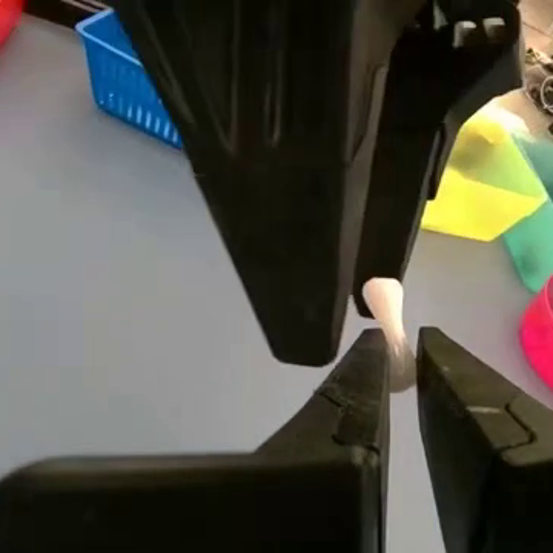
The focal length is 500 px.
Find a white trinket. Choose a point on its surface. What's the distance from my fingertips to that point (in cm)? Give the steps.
Where the fingertips would meet: at (399, 358), depth ≈ 10.9 cm
White trinket: at (384, 314), depth ≈ 11.4 cm
Forward = object depth − fingertip depth = 11.4 − 10.9 = 0.5 cm
Right of the fingertips ≈ -0.3 cm
Down from the fingertips ≈ -0.9 cm
Distance = √(forward² + right² + down²) = √(0.5² + (-0.3)² + (-0.9)²) = 1.1 cm
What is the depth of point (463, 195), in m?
0.420
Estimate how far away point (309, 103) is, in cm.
7.6
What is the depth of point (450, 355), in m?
0.089
